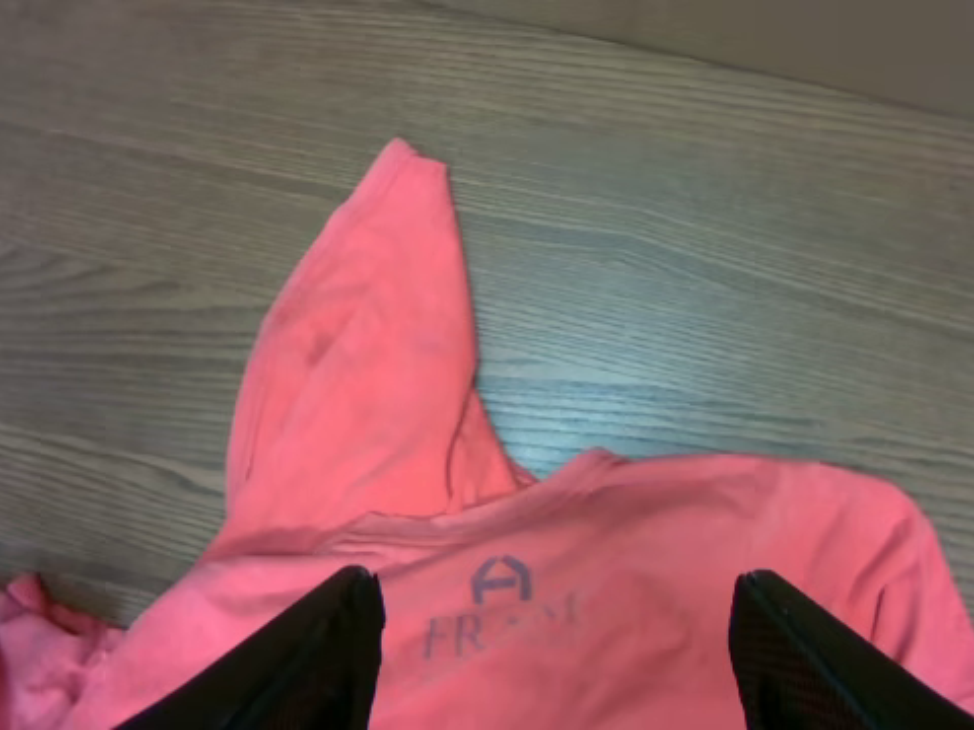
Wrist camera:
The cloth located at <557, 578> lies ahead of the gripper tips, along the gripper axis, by 254 mm.
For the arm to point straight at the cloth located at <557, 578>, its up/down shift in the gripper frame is 230 mm down.
